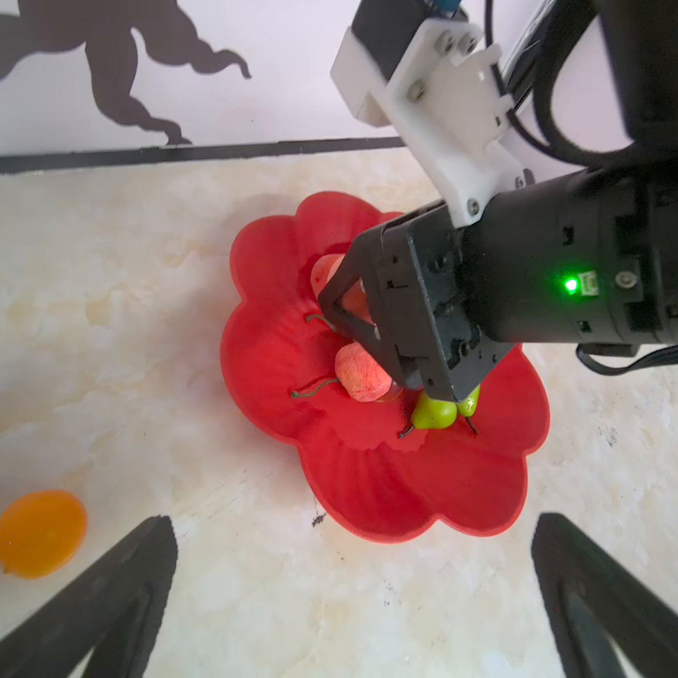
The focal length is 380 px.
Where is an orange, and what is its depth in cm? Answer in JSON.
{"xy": [38, 535], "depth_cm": 15.6}
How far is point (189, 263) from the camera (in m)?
0.284
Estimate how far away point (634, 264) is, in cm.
10.3
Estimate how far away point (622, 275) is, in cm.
10.6
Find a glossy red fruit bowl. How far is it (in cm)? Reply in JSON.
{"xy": [388, 486], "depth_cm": 23.6}
